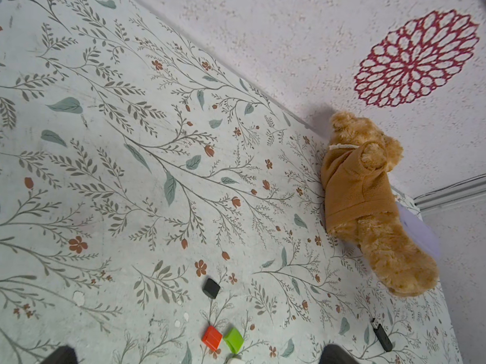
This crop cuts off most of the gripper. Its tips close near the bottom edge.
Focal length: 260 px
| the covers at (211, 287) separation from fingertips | 193 millimeters |
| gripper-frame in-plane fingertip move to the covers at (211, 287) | 6 millimeters right / 111 millimeters down |
